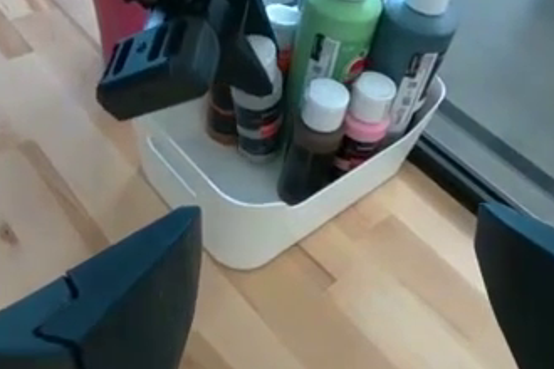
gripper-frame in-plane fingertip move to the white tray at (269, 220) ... left by 1.1 inches, down by 3.8 inches
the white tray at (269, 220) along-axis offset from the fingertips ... 7.0 inches
